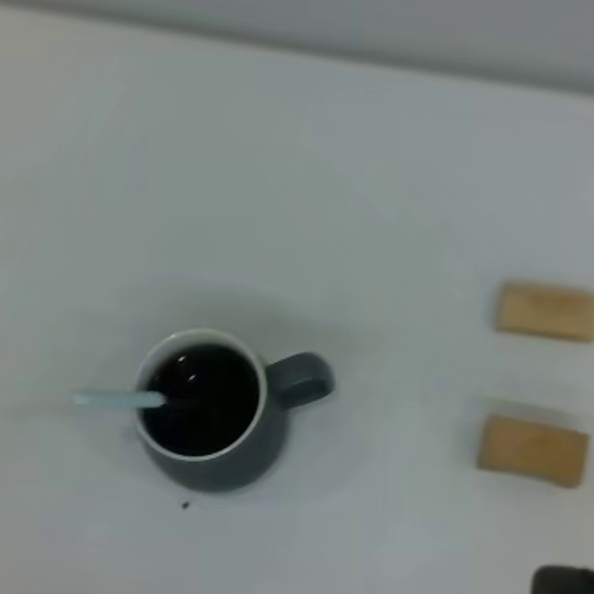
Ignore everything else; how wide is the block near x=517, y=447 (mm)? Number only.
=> 33
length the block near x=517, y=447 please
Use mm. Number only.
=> 60
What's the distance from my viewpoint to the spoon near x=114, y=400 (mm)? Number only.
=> 600
